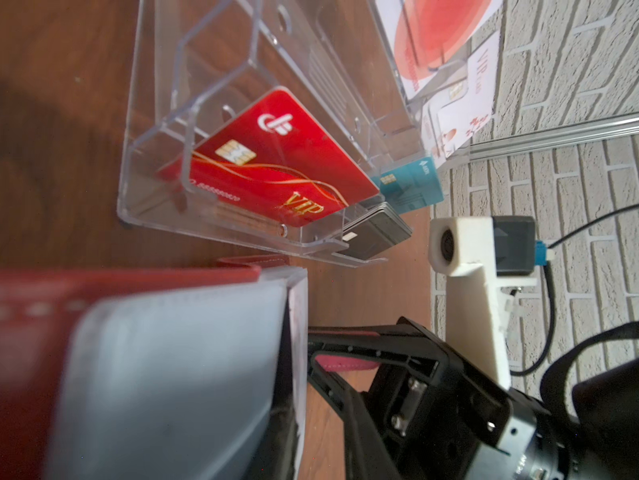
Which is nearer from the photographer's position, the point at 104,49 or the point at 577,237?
the point at 104,49

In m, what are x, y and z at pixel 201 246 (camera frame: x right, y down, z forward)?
(-0.047, 0.003, 0.108)

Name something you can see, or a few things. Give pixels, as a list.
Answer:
- clear rack (144, 124)

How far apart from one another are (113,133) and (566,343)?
82.3 centimetres

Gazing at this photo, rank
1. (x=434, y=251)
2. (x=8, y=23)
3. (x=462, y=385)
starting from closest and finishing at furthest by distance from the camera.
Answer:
(x=8, y=23) → (x=462, y=385) → (x=434, y=251)

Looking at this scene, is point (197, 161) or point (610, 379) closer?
point (197, 161)

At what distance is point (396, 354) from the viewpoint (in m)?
0.140

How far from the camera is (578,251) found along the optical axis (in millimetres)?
606

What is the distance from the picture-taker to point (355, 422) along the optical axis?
7.4 cm

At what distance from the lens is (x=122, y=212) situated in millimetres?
83

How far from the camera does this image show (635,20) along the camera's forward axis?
43.0 centimetres

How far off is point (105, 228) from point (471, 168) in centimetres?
85.9

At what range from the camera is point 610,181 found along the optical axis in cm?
61.0

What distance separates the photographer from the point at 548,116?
24.93 inches

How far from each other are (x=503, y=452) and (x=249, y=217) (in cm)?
14.8

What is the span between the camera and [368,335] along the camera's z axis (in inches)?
5.69

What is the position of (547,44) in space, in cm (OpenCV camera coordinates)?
(39.8, -31.8, 47.5)

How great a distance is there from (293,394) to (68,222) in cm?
9.4
